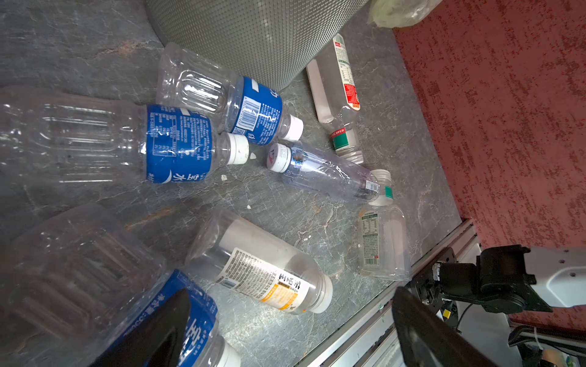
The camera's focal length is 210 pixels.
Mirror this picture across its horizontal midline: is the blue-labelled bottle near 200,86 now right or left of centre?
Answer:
left
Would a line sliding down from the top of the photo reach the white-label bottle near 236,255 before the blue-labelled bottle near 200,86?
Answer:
no
